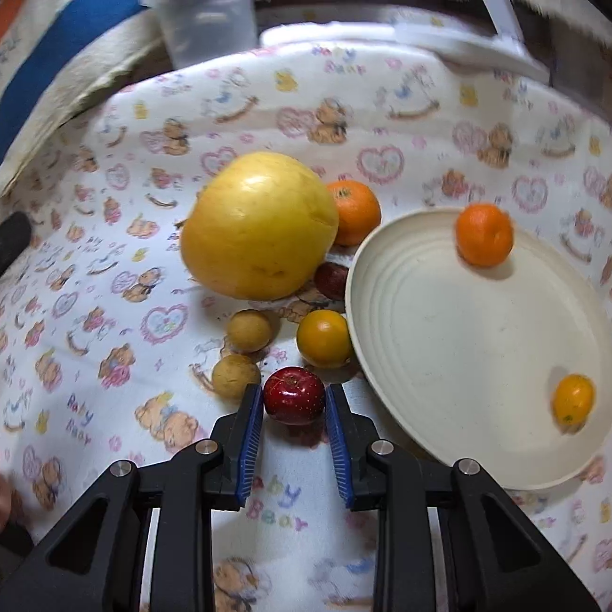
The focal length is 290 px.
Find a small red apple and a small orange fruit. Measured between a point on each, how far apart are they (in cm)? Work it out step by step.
Small red apple: pixel (292, 391), depth ≈ 11.4 cm
Small orange fruit: pixel (483, 226), depth ≈ 15.5 cm
Difference across the image ≈ 15.5 cm
Depth difference = 15.5 - 11.4 = 4.1 cm
Straight-line distance = sqrt(difference across the image^2 + depth difference^2) = sqrt(15.5^2 + 4.1^2) = 16.0 cm
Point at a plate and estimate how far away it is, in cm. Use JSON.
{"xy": [464, 351], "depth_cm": 14.1}
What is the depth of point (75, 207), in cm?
27.3
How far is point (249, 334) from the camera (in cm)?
14.8
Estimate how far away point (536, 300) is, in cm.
15.0
